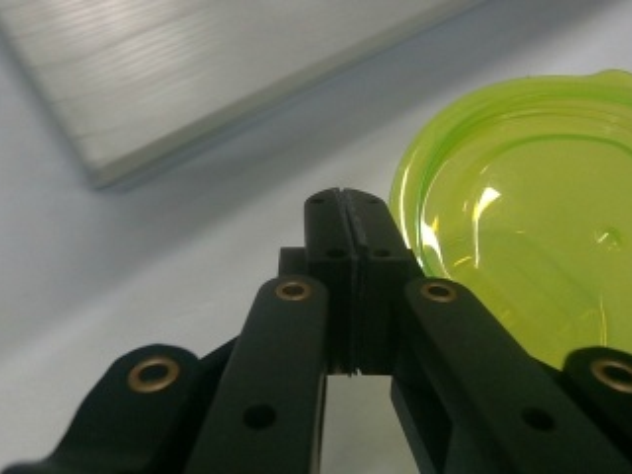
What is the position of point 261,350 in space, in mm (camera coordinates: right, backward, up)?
(-8, -64, -17)

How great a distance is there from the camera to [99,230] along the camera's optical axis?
6.55 inches

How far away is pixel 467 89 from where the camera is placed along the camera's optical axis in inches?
8.42

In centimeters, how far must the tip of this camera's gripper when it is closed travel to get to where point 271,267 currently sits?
5.7

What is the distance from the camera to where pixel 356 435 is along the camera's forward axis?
0.135 m

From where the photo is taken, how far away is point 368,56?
219 millimetres

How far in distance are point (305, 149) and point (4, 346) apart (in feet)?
0.442

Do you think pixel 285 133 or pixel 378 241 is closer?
pixel 378 241

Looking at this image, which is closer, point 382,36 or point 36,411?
point 36,411

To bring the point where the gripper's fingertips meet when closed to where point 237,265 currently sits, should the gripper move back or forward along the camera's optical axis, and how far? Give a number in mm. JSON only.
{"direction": "forward", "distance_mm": 50}

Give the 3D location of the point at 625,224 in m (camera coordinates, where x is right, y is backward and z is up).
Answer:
(0.125, -0.173, 0.005)

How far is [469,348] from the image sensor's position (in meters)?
0.064

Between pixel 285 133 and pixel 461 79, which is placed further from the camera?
pixel 461 79

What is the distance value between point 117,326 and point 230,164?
79 mm

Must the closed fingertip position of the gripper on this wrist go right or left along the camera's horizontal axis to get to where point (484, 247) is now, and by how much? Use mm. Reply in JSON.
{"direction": "right", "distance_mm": 56}

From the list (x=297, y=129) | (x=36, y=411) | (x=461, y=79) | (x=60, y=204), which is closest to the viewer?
(x=36, y=411)

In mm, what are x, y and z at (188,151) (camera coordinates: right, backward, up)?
(-55, -184, 37)

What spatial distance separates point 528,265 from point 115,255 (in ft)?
0.515

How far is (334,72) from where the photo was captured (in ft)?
0.682

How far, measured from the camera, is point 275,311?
7.4 centimetres

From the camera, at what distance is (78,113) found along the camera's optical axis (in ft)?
0.580

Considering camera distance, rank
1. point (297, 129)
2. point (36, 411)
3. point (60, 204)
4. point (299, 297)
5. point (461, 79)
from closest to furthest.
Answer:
point (299, 297) → point (36, 411) → point (60, 204) → point (297, 129) → point (461, 79)

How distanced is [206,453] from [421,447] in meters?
0.040

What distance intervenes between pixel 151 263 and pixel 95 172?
1.67 inches

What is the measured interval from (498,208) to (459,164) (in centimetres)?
2.3

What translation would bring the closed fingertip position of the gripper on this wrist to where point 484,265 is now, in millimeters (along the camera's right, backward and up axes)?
(55, -50, -9)

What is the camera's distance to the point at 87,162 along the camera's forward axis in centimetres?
16.6
